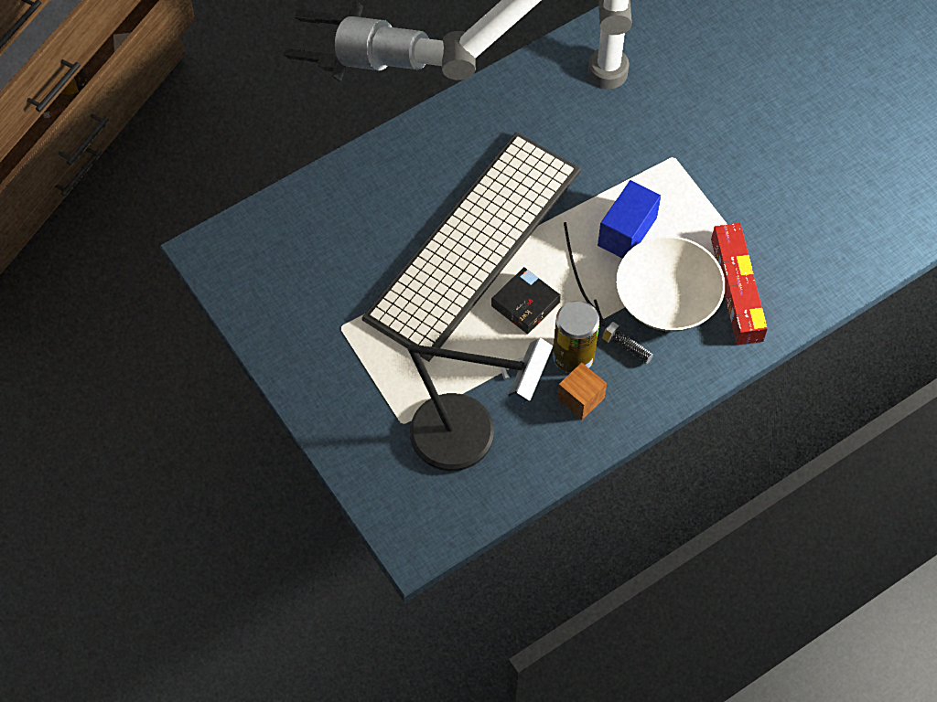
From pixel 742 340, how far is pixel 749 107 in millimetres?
461

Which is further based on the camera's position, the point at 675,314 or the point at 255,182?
the point at 255,182

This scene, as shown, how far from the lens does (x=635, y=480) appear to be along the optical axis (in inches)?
130.65

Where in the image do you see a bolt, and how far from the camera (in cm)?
(626, 342), 274.7 cm

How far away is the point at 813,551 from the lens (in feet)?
8.433

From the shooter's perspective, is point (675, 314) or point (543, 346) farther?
point (675, 314)

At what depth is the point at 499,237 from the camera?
9.321 ft

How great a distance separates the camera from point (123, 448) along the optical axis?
131.79 inches

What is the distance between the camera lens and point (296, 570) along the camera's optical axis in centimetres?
323.2

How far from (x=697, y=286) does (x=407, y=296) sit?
462mm

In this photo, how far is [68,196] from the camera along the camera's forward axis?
11.858 feet

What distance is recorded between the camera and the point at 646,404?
8.927ft

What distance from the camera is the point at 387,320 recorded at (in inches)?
109.00

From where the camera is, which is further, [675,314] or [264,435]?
[264,435]

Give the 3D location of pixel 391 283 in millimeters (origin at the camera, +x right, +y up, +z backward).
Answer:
(-123, 107, -2803)

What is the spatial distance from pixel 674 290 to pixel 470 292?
12.85 inches

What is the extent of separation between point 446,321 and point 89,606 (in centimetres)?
93.6

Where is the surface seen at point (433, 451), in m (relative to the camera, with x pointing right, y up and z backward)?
(-0.053, -0.152, -2.662)
